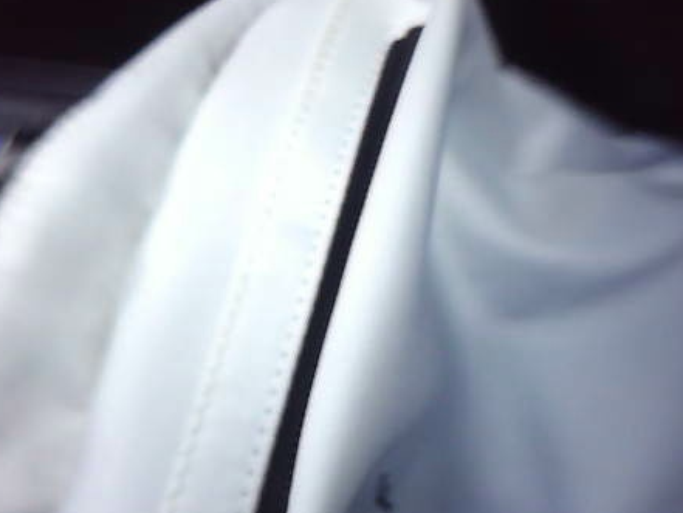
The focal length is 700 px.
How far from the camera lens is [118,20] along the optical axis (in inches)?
12.58

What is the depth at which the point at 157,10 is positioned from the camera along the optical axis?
1.007 feet

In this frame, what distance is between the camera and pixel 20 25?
0.34 meters

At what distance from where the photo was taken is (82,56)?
13.64 inches

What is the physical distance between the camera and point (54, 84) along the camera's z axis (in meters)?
0.37

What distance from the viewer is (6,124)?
1.323 feet

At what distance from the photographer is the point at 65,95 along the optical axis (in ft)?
1.24

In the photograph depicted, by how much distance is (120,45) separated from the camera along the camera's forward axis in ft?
1.09
